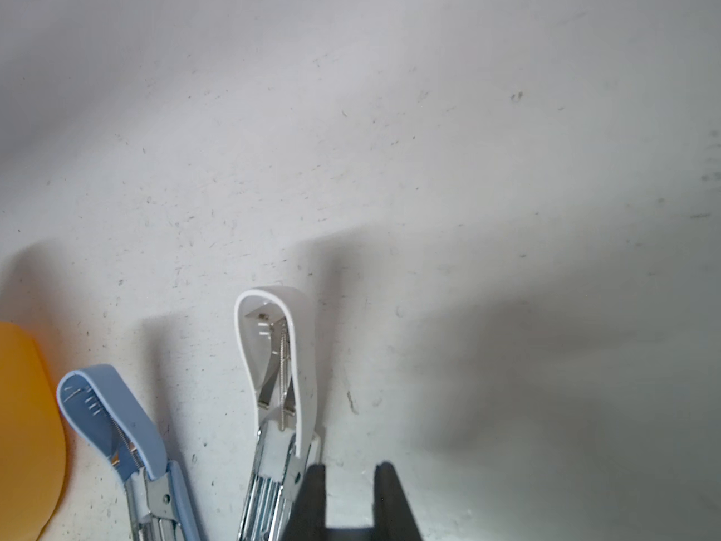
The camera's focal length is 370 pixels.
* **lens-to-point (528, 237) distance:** 12.8 centimeters
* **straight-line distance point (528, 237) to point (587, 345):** 3.6 centimeters
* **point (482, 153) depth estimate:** 13.9 centimeters
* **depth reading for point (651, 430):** 10.7 centimeters
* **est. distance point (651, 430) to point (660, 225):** 5.5 centimeters
